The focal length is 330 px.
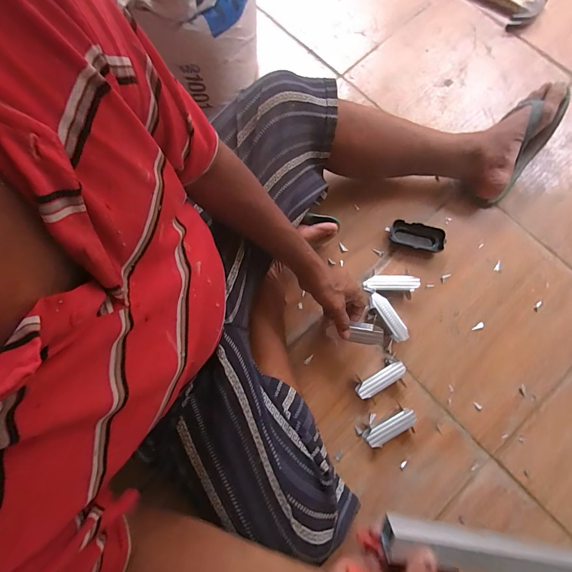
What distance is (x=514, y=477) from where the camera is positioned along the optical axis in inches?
23.54

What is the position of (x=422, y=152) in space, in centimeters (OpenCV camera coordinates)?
(27.5, -26.9, 65.6)

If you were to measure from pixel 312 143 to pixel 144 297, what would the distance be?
0.43m

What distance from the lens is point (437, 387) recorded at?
0.63 meters

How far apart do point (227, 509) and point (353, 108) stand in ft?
2.26

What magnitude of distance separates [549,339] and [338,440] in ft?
1.50

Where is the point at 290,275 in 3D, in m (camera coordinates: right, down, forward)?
(0.008, -0.021, 0.648)

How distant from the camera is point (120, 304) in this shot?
0.892ft

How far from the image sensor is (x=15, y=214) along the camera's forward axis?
0.615 feet

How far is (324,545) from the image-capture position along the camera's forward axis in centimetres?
45.4

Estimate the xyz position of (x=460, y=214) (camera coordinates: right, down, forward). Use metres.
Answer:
(0.376, -0.154, 0.703)

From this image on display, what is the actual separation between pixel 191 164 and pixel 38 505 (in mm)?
332

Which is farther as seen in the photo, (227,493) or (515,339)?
(515,339)

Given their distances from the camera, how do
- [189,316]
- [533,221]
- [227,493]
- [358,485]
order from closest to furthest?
[189,316]
[227,493]
[358,485]
[533,221]

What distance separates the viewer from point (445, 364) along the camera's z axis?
0.64 m

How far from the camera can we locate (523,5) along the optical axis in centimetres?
78.5

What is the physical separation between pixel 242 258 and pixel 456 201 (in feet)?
1.62

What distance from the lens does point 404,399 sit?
62.1cm

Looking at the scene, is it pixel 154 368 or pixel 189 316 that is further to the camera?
pixel 189 316

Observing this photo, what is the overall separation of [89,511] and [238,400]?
222 mm

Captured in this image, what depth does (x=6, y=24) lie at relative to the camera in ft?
0.58

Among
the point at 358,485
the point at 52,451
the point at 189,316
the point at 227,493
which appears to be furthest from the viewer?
the point at 358,485

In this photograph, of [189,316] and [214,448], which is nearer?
[189,316]
